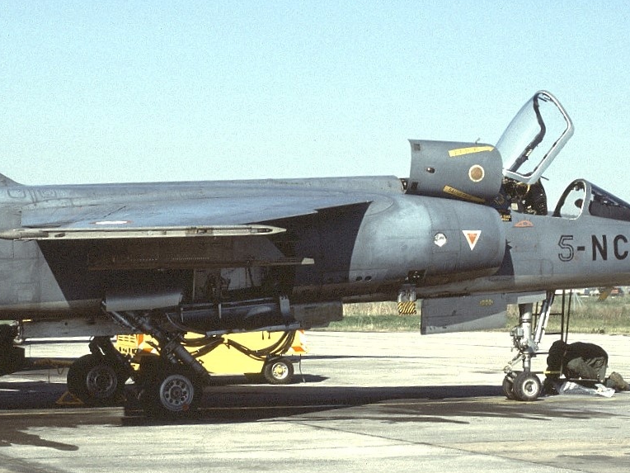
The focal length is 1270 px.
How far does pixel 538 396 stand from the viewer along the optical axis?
62.8 feet

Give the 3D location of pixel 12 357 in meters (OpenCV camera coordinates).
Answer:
(-5.03, 2.02, 20.96)

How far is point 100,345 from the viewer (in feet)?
62.6

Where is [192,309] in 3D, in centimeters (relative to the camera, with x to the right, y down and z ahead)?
(-161, 95, 1663)

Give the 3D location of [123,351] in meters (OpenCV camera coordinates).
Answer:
(-3.49, 2.09, 23.00)

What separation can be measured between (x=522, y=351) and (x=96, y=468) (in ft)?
29.5

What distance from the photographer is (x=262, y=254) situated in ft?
53.9

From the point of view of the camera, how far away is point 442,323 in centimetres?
1879

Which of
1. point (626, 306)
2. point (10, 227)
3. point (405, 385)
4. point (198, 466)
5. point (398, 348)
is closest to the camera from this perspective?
point (198, 466)

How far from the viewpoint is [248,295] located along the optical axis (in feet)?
55.3

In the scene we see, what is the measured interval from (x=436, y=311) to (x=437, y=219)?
1.98 m

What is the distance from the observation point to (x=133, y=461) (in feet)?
40.5

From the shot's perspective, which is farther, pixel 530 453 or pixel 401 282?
pixel 401 282

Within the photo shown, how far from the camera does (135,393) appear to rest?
54.8 ft

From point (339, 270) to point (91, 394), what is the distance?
14.8 ft

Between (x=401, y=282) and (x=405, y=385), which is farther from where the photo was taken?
(x=405, y=385)

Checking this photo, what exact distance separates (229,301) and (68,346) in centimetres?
2263

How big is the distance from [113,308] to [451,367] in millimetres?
13594

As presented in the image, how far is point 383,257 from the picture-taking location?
17.2 metres

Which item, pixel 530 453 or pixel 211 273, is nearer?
pixel 530 453

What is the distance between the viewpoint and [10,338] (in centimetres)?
2076

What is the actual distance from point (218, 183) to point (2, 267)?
3.34 meters

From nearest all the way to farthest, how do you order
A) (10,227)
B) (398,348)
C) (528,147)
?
1. (10,227)
2. (528,147)
3. (398,348)
